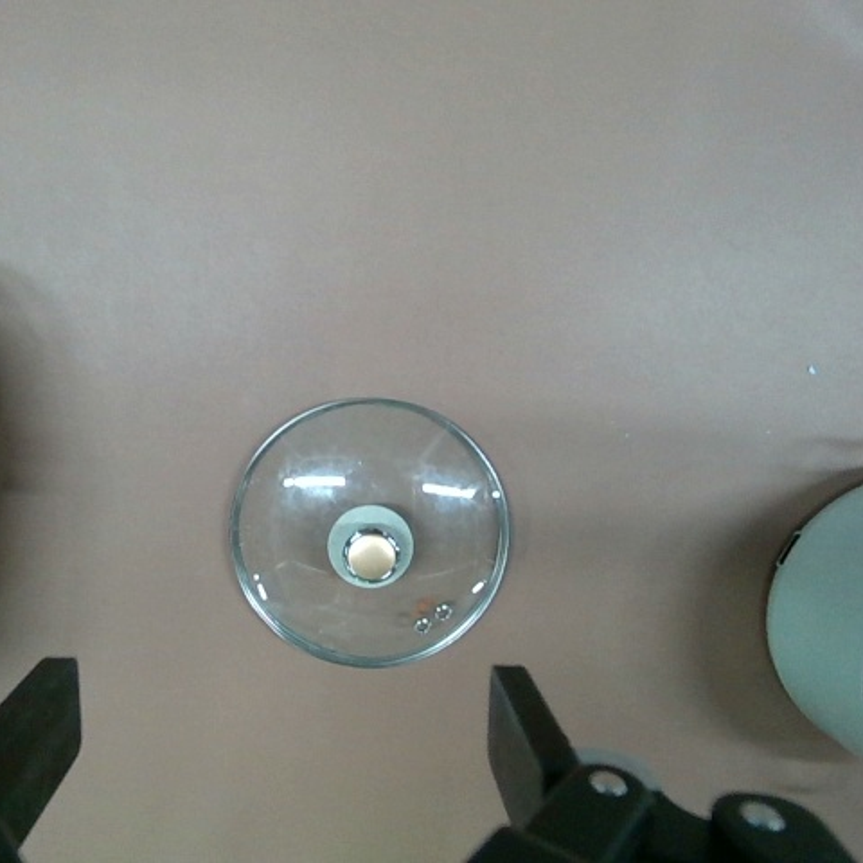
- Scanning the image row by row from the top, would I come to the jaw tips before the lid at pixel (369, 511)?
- No.
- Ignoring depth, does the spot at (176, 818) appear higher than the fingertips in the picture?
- No.
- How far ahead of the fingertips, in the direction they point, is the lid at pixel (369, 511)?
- Close to 420 millimeters.
